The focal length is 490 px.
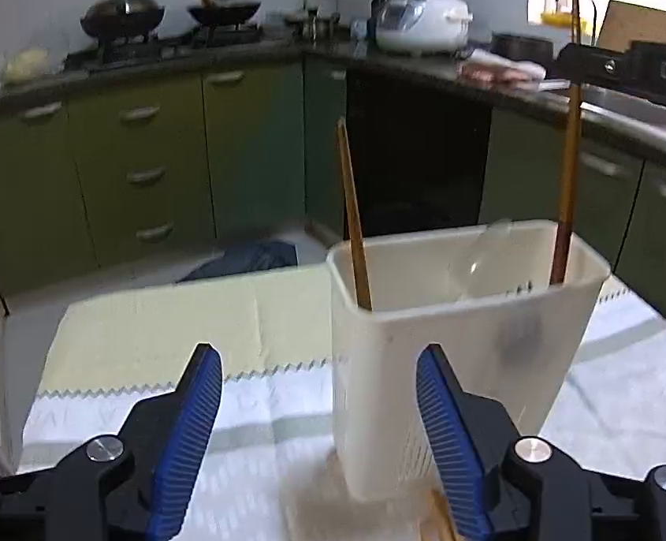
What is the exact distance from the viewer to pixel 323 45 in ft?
5.619

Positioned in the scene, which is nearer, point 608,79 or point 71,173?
point 608,79

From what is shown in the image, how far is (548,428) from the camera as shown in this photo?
33.3 centimetres

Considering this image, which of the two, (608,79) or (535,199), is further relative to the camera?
(535,199)

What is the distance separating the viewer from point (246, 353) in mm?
410

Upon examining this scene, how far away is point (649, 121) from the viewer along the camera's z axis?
93.9 cm

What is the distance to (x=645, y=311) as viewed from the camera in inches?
17.81

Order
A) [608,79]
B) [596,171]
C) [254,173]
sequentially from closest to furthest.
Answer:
1. [608,79]
2. [596,171]
3. [254,173]

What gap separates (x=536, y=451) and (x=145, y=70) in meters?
1.624

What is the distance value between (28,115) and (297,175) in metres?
1.068

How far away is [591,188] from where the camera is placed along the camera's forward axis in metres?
0.896

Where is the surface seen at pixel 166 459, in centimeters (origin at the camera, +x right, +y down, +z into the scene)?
(-3.0, 3.5, 8.1)

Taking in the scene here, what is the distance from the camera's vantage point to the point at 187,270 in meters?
1.829

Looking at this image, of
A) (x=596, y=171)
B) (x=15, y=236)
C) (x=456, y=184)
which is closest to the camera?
(x=596, y=171)

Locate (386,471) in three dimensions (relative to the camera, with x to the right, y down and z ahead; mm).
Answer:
(32, 121, 273)

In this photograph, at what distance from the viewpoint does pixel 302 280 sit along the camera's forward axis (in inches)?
19.97

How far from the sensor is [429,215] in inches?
54.59

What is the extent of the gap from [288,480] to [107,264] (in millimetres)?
1588

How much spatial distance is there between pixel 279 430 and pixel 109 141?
141.8 centimetres

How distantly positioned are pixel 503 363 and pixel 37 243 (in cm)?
167.0

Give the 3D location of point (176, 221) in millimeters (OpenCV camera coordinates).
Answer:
(-583, -177, 1737)

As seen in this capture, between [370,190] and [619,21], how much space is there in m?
1.007
